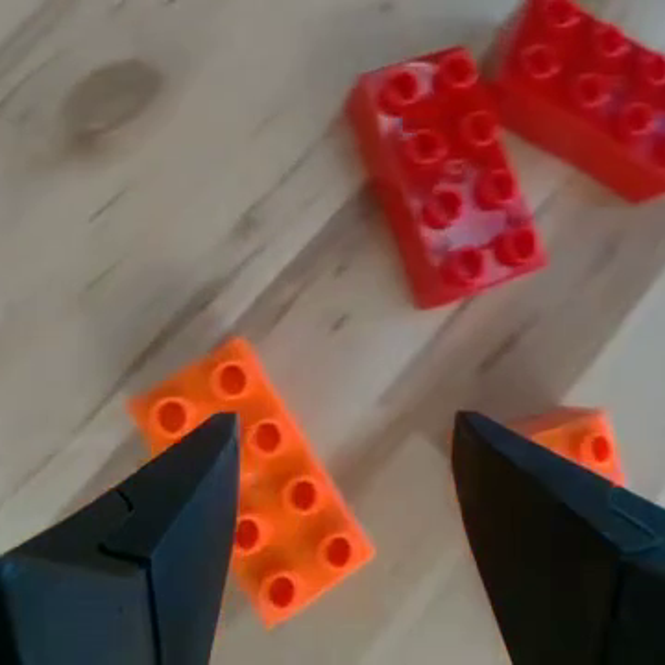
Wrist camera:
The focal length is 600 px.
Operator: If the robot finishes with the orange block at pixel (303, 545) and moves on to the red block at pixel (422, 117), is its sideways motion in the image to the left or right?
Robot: Right
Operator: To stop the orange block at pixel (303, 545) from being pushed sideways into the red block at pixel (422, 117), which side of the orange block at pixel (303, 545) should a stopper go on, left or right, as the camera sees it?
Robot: Right
